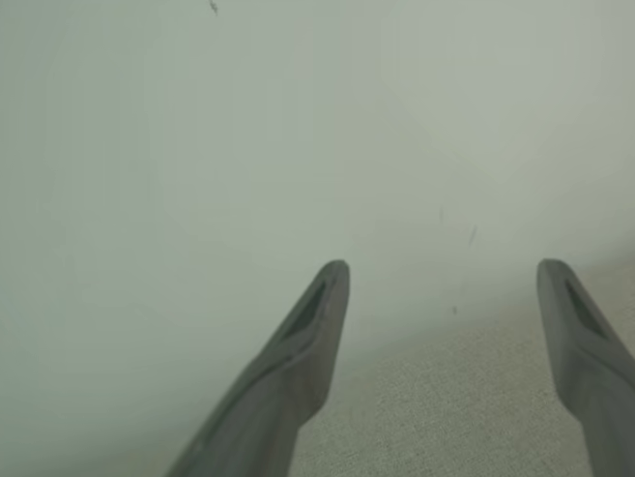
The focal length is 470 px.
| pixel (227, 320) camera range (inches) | 18.0 |
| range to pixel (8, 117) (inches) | 14.7 |
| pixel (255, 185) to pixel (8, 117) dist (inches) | 6.6 |
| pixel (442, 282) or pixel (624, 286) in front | pixel (624, 286) |
